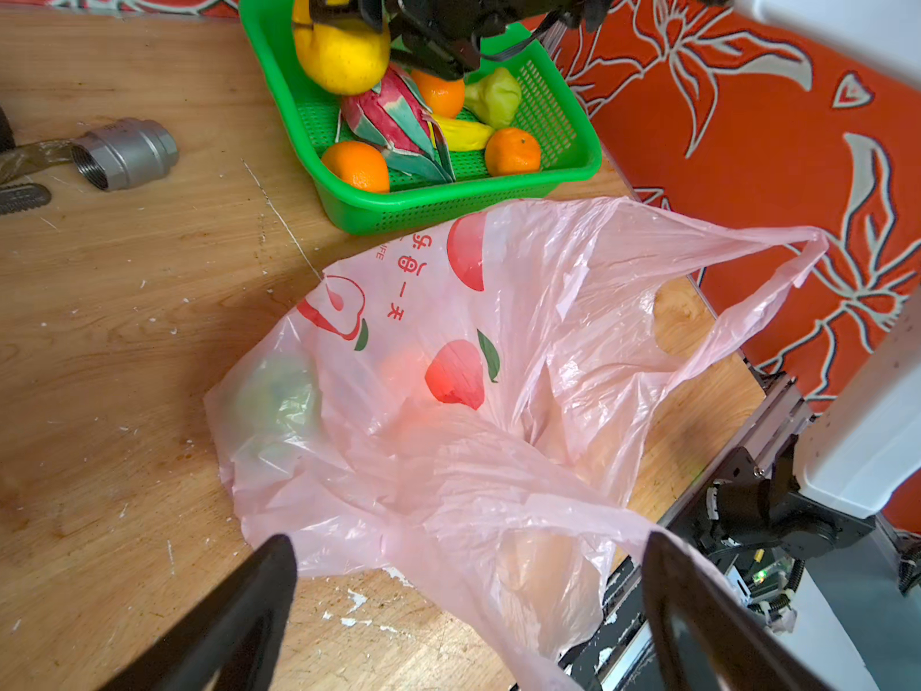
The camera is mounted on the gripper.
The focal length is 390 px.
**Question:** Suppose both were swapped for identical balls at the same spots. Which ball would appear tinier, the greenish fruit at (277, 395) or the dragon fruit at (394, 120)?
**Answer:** the dragon fruit

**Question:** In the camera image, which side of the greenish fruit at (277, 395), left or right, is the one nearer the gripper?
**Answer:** right

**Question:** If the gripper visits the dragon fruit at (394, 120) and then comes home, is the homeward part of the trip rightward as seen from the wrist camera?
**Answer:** yes

